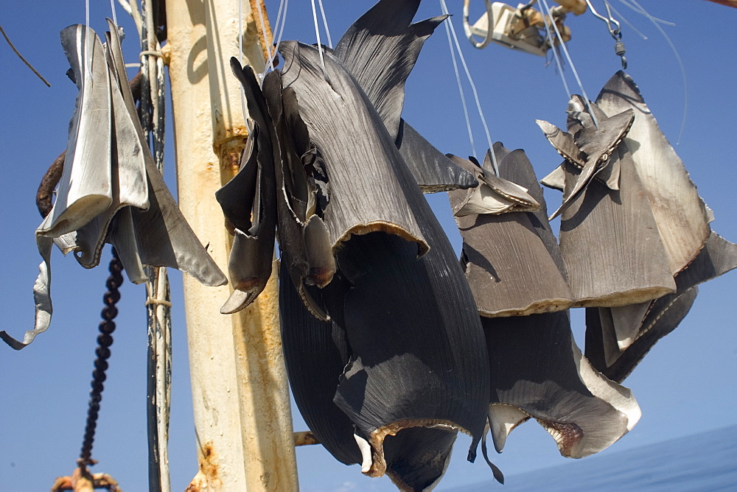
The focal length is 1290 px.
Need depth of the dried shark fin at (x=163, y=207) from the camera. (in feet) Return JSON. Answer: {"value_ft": 5.5}
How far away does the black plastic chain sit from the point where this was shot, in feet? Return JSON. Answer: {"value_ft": 7.0}
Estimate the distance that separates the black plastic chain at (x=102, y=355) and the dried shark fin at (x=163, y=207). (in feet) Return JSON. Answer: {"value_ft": 1.8}
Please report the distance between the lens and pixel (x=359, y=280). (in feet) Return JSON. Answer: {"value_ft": 5.4}
